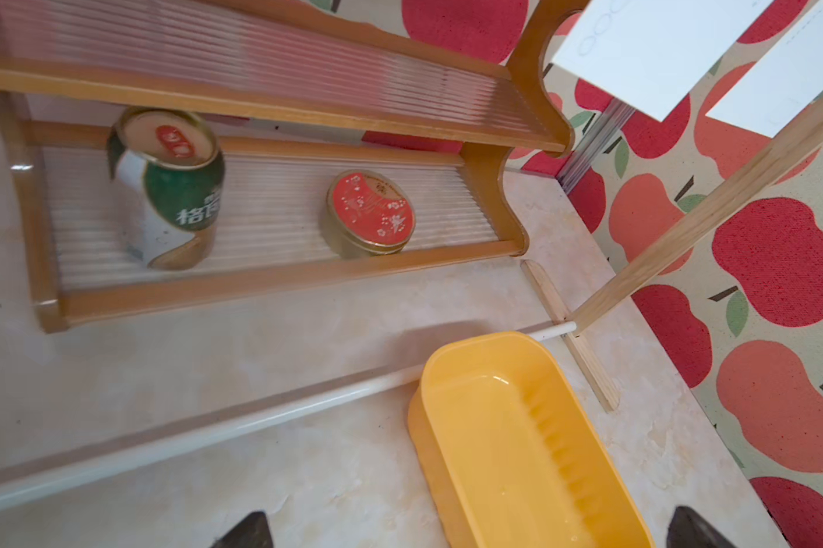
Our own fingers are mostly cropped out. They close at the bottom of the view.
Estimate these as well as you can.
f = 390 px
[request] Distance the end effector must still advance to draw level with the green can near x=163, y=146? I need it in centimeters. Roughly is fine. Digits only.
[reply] 20
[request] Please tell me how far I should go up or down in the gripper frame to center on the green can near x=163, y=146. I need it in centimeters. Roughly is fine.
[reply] up 6
